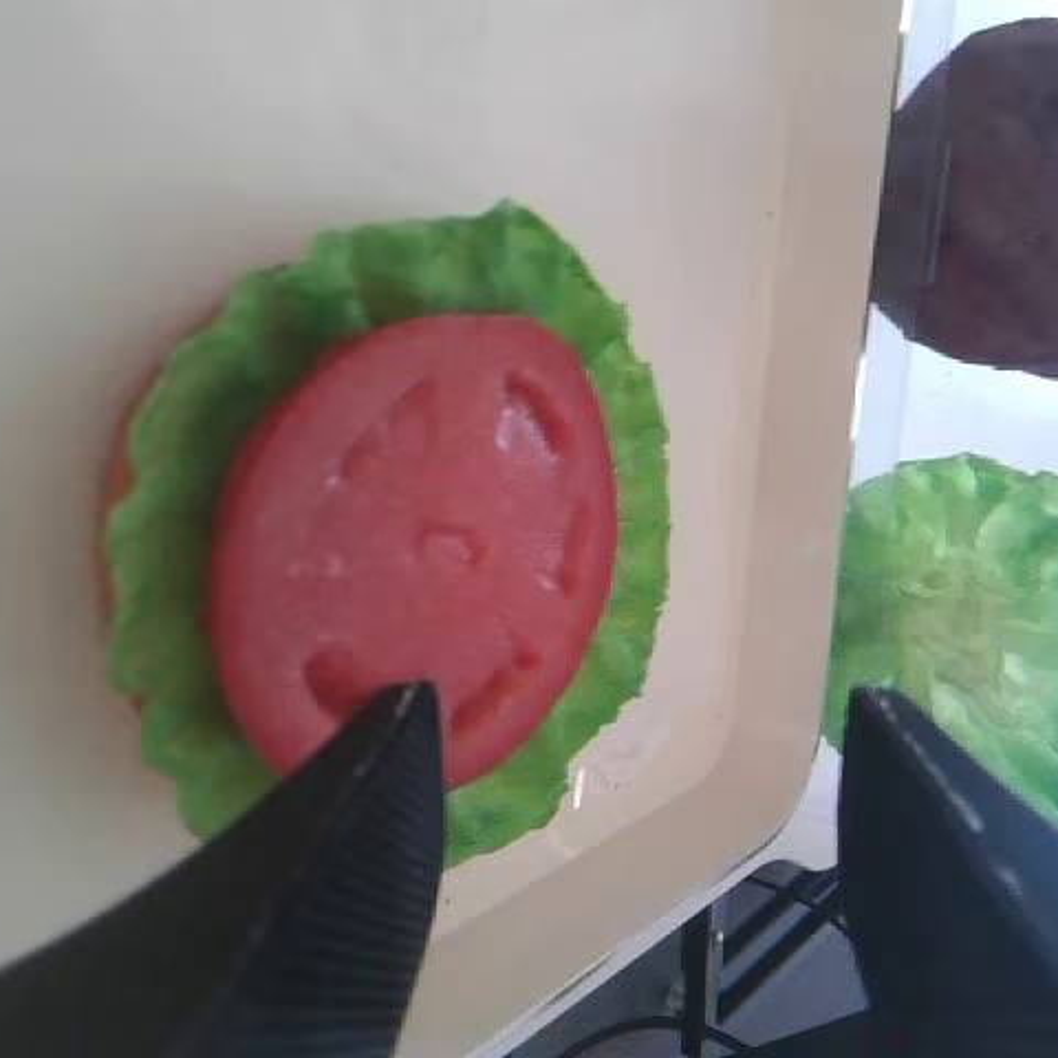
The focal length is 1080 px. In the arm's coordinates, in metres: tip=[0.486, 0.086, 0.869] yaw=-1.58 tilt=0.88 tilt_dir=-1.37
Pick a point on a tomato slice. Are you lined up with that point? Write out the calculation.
Tomato slice: at (415, 541)
Going straight down, the gripper lands at: (333, 620)
Offset right in the image ≈ 0.016 m
Offset up in the image ≈ 0.008 m
Image right, in the arm's axes = (cos(yaw), sin(yaw)) = (cos(-1.58), sin(-1.58)) = (-0.009, -1.000)
Image up, in the arm's axes = (-sin(yaw), cos(yaw)) = (1.000, -0.009)
Move = offset right × image right + offset up × image up = 0.016 × (-0.009, -1.000) + 0.008 × (1.000, -0.009) = (0.008, -0.016) m
Goal = tip + move = (0.486, 0.086) + (0.008, -0.016) = (0.494, 0.070) m
Length of the move = √(0.008² + (-0.016)²) = 0.018 m
Lined up (within 0.02 m)? 0.018 < 0.02, so yes
